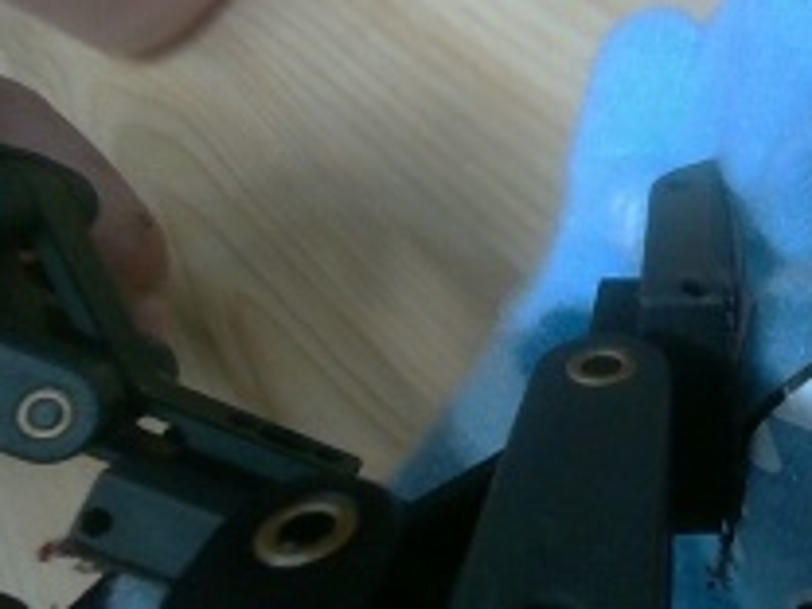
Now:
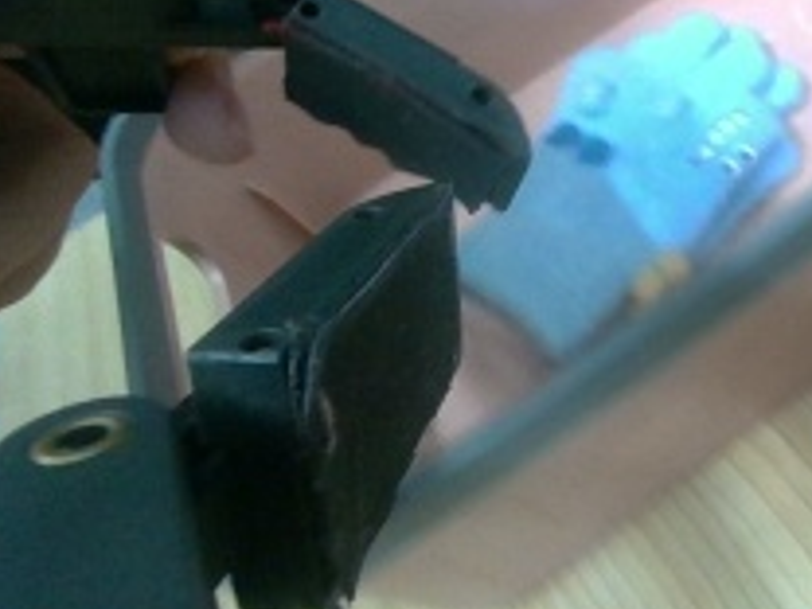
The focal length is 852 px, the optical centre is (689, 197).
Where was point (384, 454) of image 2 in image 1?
on the gripper
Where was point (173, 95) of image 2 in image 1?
moved
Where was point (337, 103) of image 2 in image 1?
moved
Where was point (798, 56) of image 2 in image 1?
out of view
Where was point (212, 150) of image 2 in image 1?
moved
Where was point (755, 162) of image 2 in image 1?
out of view
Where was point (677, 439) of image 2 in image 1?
out of view
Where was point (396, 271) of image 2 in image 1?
on the gripper
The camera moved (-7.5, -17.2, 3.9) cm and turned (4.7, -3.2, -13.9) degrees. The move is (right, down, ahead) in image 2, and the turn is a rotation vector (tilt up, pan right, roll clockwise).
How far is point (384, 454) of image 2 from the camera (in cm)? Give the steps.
Match in image 1: it moves with the camera, so can't triangulate
Depth ≈ 7.7 cm
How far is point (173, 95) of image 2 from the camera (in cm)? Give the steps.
Match in image 1: it moved, so can't triangulate
Depth ≈ 13.9 cm
